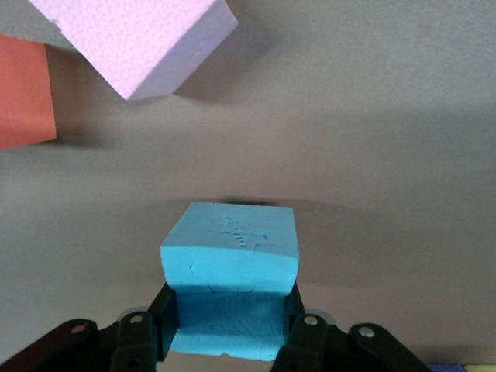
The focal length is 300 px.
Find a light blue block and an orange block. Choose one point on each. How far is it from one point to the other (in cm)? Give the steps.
Light blue block: pixel (229, 255), depth ≈ 13.0 cm
Orange block: pixel (26, 108), depth ≈ 17.7 cm
Gap in the image plane ≈ 14.6 cm
Depth gap = 17.7 - 13.0 = 4.7 cm
Straight-line distance = √(gap in the image plane² + depth gap²) = √(14.6² + 4.7²) = 15.3 cm
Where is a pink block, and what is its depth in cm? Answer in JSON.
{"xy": [145, 46], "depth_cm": 12.3}
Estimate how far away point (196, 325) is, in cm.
14.4
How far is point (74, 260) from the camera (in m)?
0.236
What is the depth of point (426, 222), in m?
0.202
